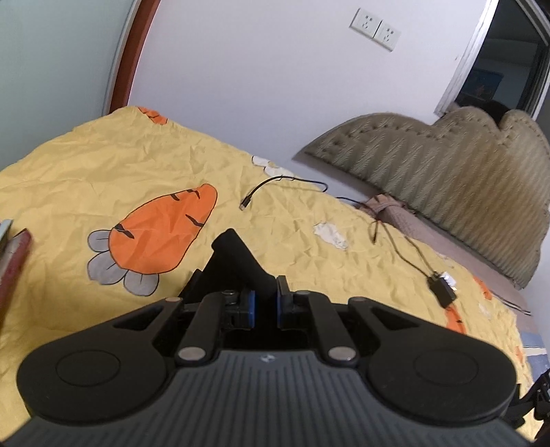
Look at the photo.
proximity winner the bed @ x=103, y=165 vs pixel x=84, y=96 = The bed @ x=103, y=165.
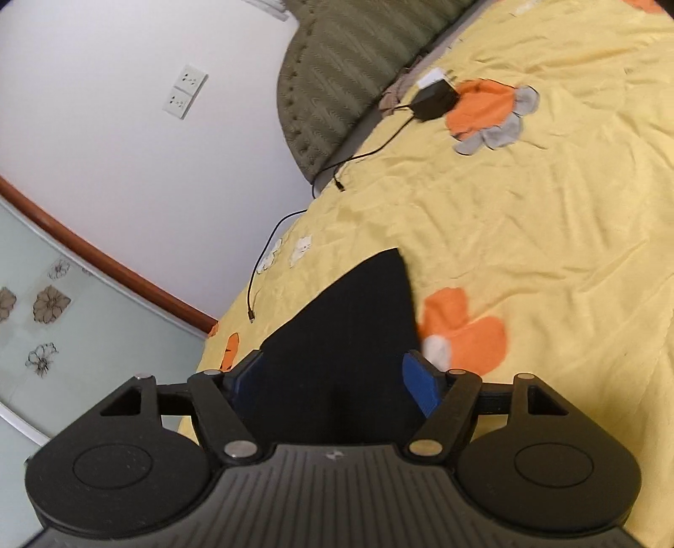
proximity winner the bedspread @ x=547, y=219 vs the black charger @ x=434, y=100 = The bedspread.
